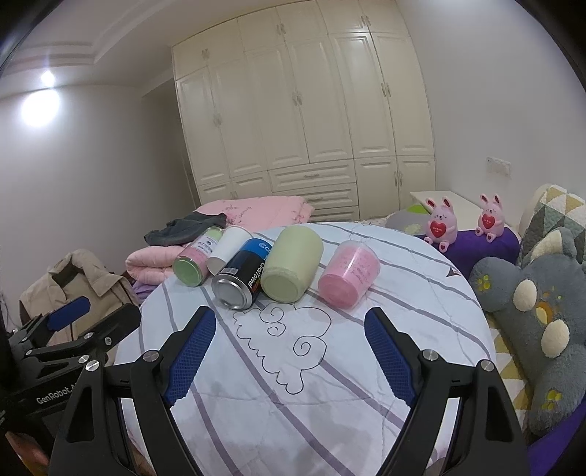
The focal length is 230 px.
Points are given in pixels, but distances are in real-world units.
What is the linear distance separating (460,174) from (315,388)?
179.7cm

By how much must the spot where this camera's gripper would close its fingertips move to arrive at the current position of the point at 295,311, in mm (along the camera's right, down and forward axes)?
(7, 42, 156)

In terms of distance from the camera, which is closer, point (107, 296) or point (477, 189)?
point (107, 296)

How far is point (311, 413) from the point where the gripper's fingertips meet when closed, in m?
0.106

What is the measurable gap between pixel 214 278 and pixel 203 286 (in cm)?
10.1

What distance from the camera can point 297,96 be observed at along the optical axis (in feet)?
5.348

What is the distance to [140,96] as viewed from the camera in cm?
218.6

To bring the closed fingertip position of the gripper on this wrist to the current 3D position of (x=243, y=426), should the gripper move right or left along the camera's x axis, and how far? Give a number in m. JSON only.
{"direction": "left", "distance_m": 0.040}

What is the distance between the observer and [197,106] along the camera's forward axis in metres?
1.779

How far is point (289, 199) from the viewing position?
1.566 meters

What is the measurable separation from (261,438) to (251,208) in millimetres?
1356

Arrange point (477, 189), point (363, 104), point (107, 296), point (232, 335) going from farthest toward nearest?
point (363, 104)
point (477, 189)
point (107, 296)
point (232, 335)

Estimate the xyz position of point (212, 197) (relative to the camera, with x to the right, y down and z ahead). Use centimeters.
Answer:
(-79.3, -55.9, 221.2)

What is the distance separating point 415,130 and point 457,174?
0.581 meters

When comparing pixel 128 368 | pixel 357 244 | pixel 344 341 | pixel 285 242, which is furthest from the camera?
pixel 285 242

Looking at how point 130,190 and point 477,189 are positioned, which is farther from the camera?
point 130,190

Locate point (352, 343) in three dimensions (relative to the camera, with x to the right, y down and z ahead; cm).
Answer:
(6.7, 9.8, 21.8)

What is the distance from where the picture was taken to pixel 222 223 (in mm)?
1223

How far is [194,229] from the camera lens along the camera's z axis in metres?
1.089

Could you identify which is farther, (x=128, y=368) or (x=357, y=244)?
(x=357, y=244)

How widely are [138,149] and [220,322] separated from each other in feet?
10.674

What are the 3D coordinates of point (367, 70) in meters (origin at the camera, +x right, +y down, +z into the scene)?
(0.679, -1.557, 1.401)

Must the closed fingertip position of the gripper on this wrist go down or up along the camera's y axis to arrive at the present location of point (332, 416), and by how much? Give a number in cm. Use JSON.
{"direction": "down", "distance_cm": 10.1}

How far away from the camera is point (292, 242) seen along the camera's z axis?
1.065 ft

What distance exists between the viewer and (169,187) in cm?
307.0

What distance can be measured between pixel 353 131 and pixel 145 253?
1.813m

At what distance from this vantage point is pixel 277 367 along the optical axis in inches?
8.24
